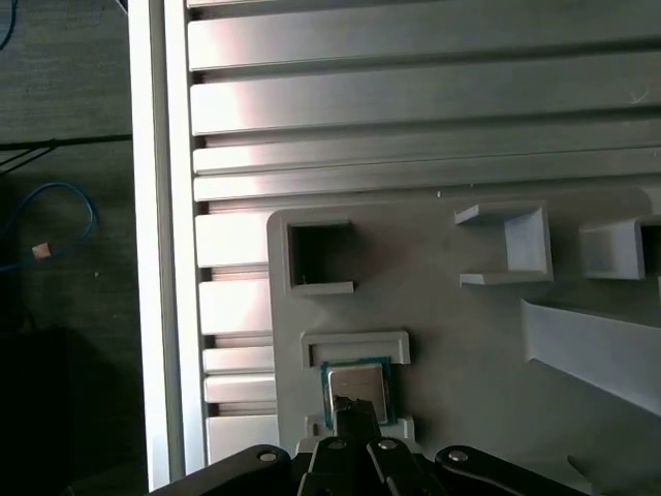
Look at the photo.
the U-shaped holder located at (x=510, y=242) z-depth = 22 centimetres
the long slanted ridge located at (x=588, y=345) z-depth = 17 centimetres
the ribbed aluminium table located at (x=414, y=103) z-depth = 24 centimetres
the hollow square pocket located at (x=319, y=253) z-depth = 23 centimetres
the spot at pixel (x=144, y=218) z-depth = 25 centimetres
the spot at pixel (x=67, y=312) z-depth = 113 centimetres
